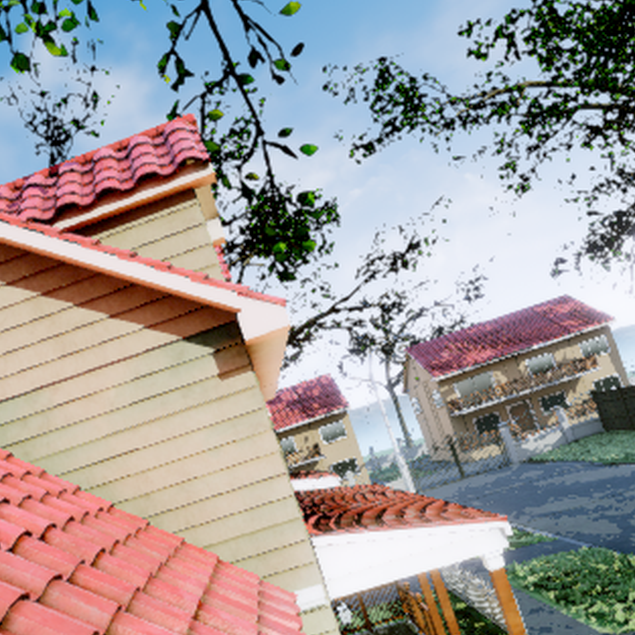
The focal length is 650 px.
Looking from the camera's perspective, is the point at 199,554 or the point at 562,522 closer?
the point at 199,554

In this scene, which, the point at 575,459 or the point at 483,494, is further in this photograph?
the point at 575,459

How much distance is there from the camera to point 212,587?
5285 mm

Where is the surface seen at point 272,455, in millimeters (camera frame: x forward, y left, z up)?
(6929, 489, -1497)

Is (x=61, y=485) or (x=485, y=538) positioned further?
(x=485, y=538)

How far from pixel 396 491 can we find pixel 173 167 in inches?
274

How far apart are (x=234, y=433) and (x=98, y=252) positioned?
7.99ft

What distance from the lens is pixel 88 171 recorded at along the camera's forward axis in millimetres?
8517

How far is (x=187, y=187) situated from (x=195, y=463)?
3.26m

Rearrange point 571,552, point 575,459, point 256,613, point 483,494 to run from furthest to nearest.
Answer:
point 575,459 > point 483,494 > point 571,552 > point 256,613

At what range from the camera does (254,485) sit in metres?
6.84

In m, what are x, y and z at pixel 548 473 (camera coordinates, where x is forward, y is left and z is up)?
(33.41, -11.02, -7.84)

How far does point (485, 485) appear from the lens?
116 ft

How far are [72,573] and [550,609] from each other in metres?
13.0

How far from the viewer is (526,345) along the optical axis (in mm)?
52653

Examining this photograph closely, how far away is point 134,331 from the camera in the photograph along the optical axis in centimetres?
708

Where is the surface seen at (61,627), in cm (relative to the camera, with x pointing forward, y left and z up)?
(277, 122, -149)

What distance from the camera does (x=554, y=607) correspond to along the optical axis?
14.1 m

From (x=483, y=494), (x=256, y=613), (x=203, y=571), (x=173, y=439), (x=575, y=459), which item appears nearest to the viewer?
(x=256, y=613)

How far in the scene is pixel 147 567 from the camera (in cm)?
481

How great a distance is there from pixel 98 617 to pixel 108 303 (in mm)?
4439

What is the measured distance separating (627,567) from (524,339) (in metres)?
39.2

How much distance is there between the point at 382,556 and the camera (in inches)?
269
